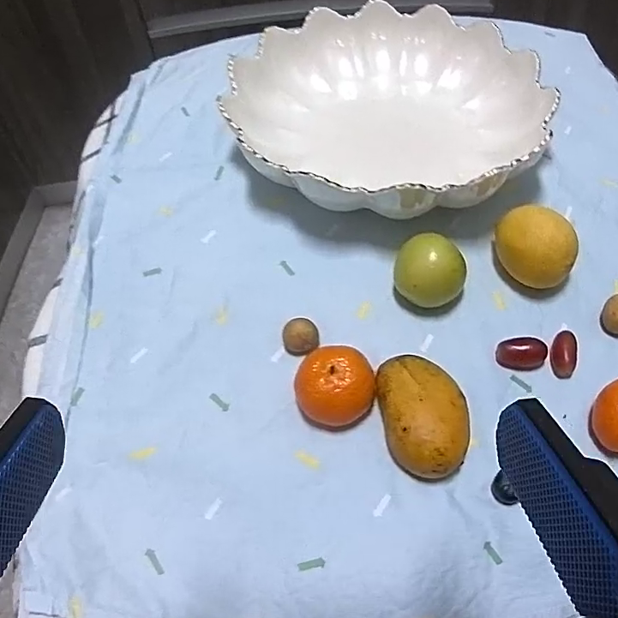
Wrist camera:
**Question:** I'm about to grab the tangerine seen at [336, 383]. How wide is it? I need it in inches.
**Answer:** 1.8 inches

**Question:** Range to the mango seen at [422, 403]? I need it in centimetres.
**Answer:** 27.1 centimetres

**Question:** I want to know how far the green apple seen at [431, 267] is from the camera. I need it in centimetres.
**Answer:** 32.3 centimetres

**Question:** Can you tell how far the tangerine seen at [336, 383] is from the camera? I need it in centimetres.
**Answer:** 28.6 centimetres

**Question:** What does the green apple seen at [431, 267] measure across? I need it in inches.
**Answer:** 1.9 inches

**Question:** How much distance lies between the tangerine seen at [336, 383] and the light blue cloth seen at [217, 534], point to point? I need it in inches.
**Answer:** 4.4 inches

